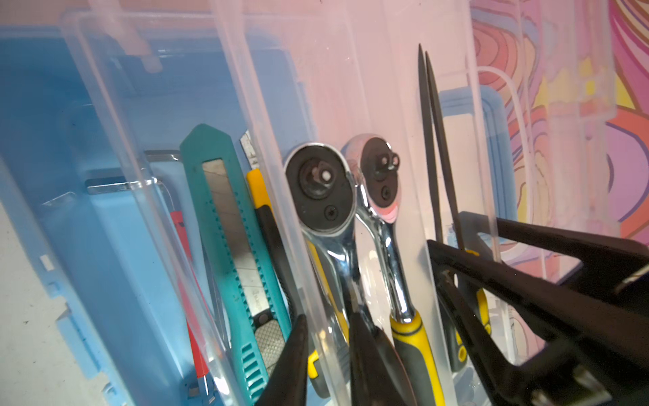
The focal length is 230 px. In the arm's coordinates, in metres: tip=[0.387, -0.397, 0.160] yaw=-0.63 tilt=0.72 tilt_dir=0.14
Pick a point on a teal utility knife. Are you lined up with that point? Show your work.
Teal utility knife: pixel (225, 225)
Where the gripper would land if it went straight down: (321, 327)
Gap right in the image ≈ -0.032 m
Gap up in the image ≈ 0.039 m
Image right, in the arm's axes = (cos(yaw), sin(yaw)) = (cos(-0.63), sin(-0.63)) = (0.808, -0.589)
Image up, in the arm's axes = (-sin(yaw), cos(yaw)) = (0.589, 0.808)
Move = gap right × image right + gap up × image up = -0.032 × (0.808, -0.589) + 0.039 × (0.589, 0.808) = (-0.003, 0.050) m
Target = tip + move = (0.387, -0.397) + (-0.003, 0.050) = (0.384, -0.347) m
Length of the move = √((-0.003)² + 0.050²) = 0.050 m
Lined up (within 0.02 m)? 0.050 ≥ 0.02, so no
